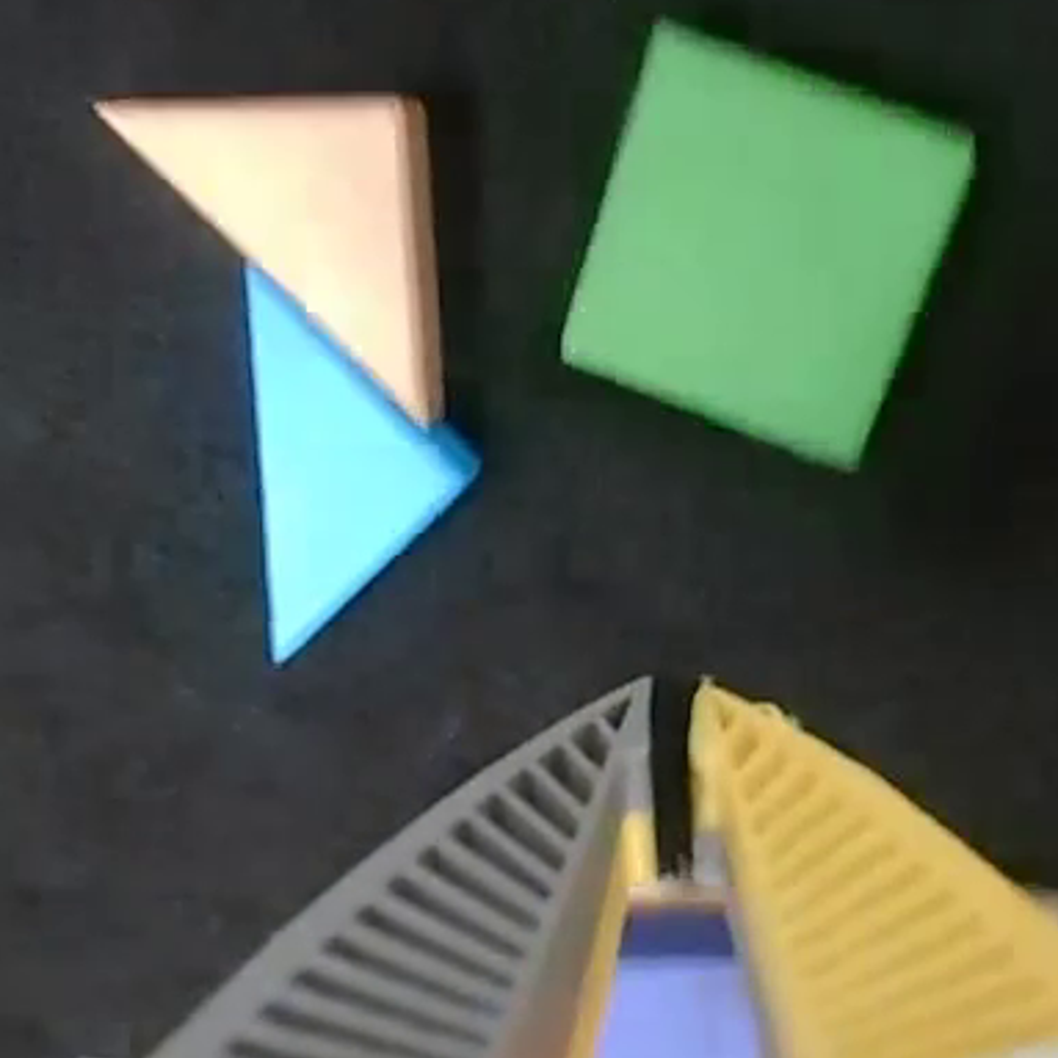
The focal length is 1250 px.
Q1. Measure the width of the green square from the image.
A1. Approx. 3.1cm

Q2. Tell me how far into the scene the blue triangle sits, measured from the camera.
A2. Approx. 13.0cm

